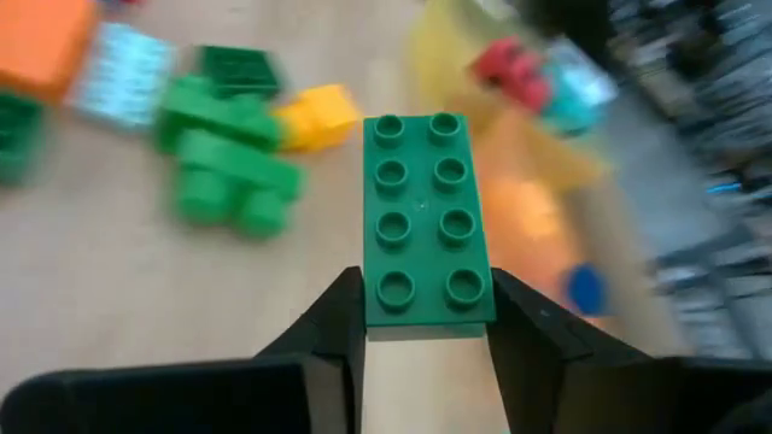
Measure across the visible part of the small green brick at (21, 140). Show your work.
Real size ≈ 3.4 cm
Edges: (21, 98), (21, 181)
Size in pixels = 181 - 98 = 83 px
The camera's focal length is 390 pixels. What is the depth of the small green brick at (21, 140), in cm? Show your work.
Distance = focal length · real size / size in pixels = 390 · 3.4 / 83 = 16.0 cm
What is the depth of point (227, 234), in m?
0.21
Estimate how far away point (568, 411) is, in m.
0.06
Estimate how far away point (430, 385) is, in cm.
24.9
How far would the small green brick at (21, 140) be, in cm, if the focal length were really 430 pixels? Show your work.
Distance = focal length · real size / size in pixels = 430 · 3.4 / 83 = 17.6 cm
